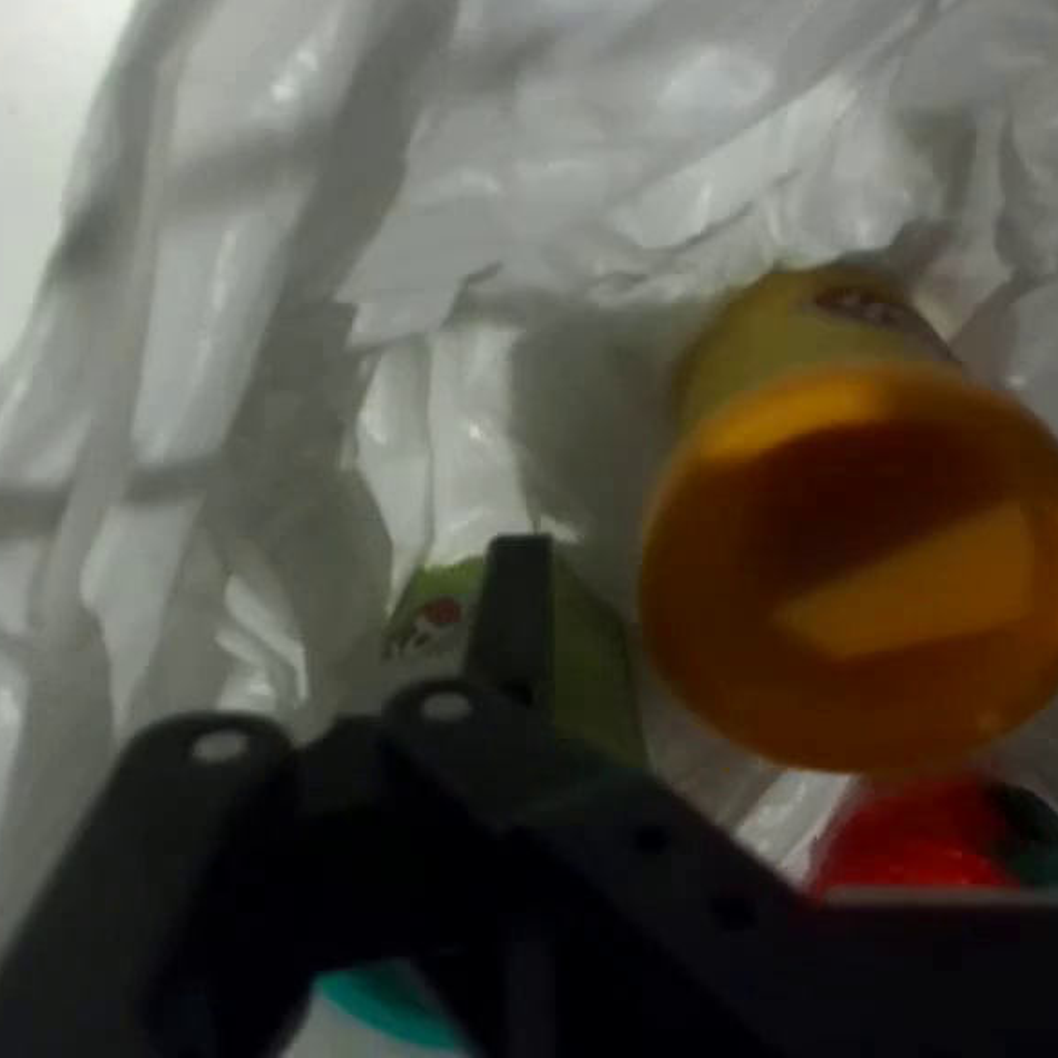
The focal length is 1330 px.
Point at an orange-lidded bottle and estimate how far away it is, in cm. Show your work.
Pixel: (850, 568)
Edges: (690, 711), (991, 391)
Span in pixels = √((991 − 690)² + (711 − 391)²) = 439 px
Real span ≈ 4.9 cm
Distance from the camera = focal length × real span ÷ span in pixels = 1330 × 4.9 ÷ 439 = 14.8 cm
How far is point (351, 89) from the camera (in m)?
0.13
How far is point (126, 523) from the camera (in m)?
0.14
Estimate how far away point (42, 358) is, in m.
0.13
